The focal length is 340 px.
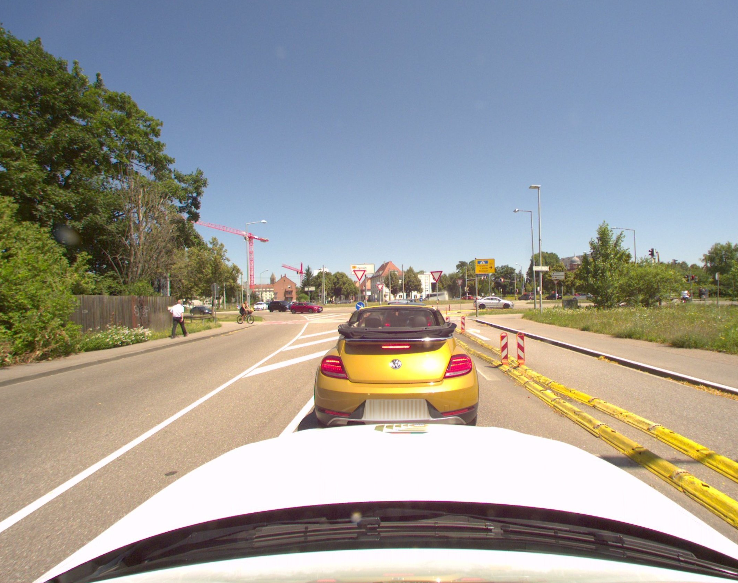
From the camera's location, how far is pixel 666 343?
8.36m

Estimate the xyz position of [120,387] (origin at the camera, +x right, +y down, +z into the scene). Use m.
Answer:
(-4.79, 1.86, 6.99)

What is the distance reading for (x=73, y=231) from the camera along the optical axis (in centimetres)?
1918

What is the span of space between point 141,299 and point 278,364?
11966 millimetres

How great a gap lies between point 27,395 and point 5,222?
931 cm

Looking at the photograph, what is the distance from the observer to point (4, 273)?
12689 mm

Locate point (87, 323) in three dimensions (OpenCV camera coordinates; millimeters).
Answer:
(-10548, 1207, 13715)

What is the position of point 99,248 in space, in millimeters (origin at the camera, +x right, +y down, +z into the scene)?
(-15793, -2468, 21453)

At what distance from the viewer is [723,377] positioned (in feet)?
16.8

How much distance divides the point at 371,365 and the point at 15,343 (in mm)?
11171

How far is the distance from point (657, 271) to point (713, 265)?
240ft

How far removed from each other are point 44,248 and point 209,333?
7268 mm

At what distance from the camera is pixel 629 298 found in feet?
71.9

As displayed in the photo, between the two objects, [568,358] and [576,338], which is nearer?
[568,358]

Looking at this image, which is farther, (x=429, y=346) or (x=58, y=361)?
(x=58, y=361)

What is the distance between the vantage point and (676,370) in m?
5.77

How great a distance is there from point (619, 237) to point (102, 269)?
3104cm

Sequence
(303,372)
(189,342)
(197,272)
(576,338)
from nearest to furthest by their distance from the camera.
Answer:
(303,372), (576,338), (189,342), (197,272)

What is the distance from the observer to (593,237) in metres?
22.4

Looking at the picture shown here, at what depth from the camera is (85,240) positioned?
19176 millimetres

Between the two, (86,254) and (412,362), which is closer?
(412,362)

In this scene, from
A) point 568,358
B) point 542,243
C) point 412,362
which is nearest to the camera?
point 412,362

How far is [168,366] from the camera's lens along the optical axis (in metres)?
9.35
